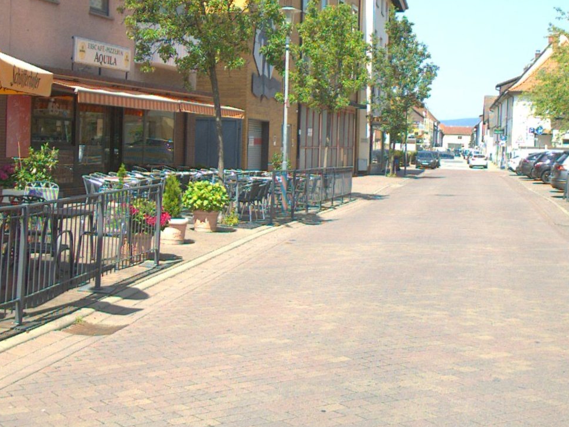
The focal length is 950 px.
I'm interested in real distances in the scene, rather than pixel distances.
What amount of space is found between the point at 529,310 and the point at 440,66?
45418 mm

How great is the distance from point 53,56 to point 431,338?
16804 mm

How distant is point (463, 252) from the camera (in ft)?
48.2

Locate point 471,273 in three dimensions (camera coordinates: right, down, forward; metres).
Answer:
(2.39, 0.72, 12.28)

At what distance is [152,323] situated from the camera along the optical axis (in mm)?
8921

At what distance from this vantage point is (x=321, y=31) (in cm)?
3026

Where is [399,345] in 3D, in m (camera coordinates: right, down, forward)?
(0.92, 1.01, 7.76)

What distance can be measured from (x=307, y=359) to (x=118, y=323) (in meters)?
2.38

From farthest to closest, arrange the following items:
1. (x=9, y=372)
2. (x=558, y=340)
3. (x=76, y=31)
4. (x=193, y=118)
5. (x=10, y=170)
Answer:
1. (x=193, y=118)
2. (x=76, y=31)
3. (x=10, y=170)
4. (x=558, y=340)
5. (x=9, y=372)

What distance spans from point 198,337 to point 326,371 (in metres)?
1.68

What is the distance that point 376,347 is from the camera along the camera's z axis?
7.71 meters

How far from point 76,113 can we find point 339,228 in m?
8.82

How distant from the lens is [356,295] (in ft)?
34.5

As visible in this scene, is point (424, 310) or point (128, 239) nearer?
point (424, 310)

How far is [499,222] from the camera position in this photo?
69.6 ft

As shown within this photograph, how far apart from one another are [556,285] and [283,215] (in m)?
10.3

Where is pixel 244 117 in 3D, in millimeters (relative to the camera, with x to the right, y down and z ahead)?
(-1519, -3497, 36424)

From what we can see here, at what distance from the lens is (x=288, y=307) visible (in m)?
9.62

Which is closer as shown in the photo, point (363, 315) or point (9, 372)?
point (9, 372)

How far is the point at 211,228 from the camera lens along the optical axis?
651 inches

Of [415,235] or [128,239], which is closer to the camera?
[128,239]

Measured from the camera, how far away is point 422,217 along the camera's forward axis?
21.9m

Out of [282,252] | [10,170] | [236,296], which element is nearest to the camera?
[236,296]
